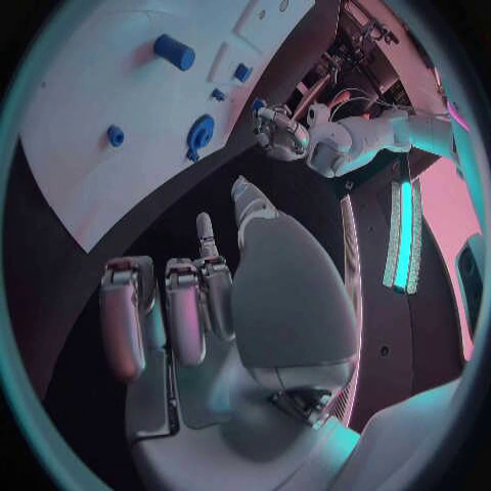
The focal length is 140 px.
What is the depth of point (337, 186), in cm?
207.8
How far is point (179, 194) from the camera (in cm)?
35.5
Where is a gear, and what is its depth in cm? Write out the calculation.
Pixel: (199, 136)
Endpoints: (188, 156), (210, 117)
Size in the image = sqrt((210 - 188)^2 + (156 - 117)^2) = 45 px
True size ≈ 7.4 cm
Distance from the camera = focal length * true size / size in the image = 140 * 7.4 / 45 = 23.0 cm
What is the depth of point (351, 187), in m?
2.032
